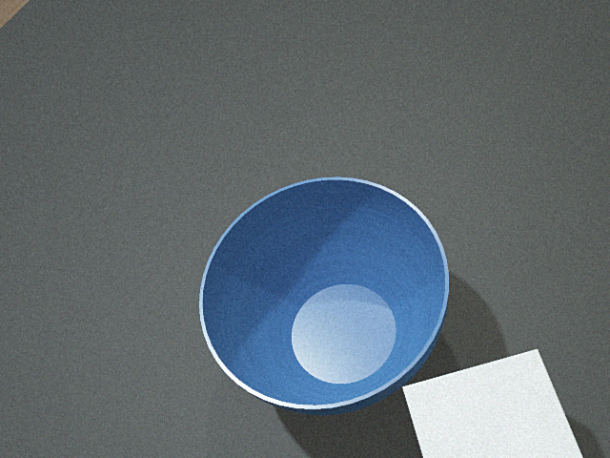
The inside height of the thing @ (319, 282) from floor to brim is 9.1 cm.
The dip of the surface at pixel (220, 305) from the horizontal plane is 75°.
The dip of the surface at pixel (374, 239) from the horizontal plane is 59°.
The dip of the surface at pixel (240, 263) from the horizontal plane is 72°.
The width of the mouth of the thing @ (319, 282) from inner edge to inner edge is 17.0 cm.
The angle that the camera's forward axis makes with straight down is 33°.
